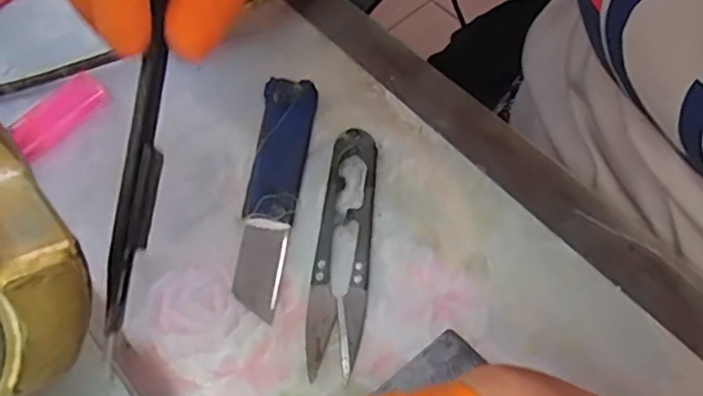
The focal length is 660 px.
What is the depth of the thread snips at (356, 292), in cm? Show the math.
Edges: (347, 130), (314, 379)
Actual span across the view ≈ 9.8 cm
Apparent span = √((347 − 314)² + (379 − 130)²) = 251 px
Distance = focal length × actual span / apparent span = 660 × 9.8 / 251 = 25.8 cm
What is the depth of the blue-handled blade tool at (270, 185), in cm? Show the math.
Edges: (293, 80), (251, 311)
Actual span across the view ≈ 9.7 cm
Apparent span = √((293 − 251)² + (311 − 80)²) = 235 px
Distance = focal length × actual span / apparent span = 660 × 9.7 / 235 = 27.2 cm
